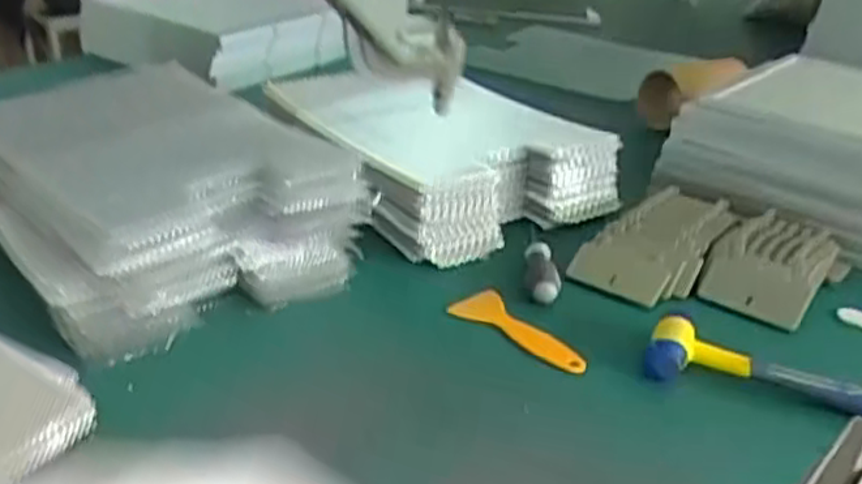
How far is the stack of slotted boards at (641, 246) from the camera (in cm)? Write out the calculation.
Endpoints: (566, 273), (736, 216)
Real size ≈ 17.1 cm
Size in pixels = √((736 − 566)² + (273 − 216)²) = 179 px
Focal length ≈ 820 px
Depth = focal length × real size / size in pixels = 820 × 17.1 / 179 = 78.3 cm
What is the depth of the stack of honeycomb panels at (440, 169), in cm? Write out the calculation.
Endpoints: (283, 110), (619, 136)
Real size ≈ 36.6 cm
Size in pixels = √((619 − 283)² + (136 − 110)²) = 337 px
Depth = focal length × real size / size in pixels = 820 × 36.6 / 337 = 89.1 cm
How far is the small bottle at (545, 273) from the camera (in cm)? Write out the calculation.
Endpoints: (529, 243), (551, 304)
Real size ≈ 5.8 cm
Size in pixels = √((551 − 529)² + (304 − 243)²) = 65 px
Depth = focal length × real size / size in pixels = 820 × 5.8 / 65 = 73.2 cm
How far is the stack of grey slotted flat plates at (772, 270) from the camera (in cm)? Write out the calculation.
Endpoints: (721, 235), (840, 280)
Real size ≈ 11.6 cm
Size in pixels = √((840 − 721)² + (280 − 235)²) = 127 px
Depth = focal length × real size / size in pixels = 820 × 11.6 / 127 = 74.9 cm
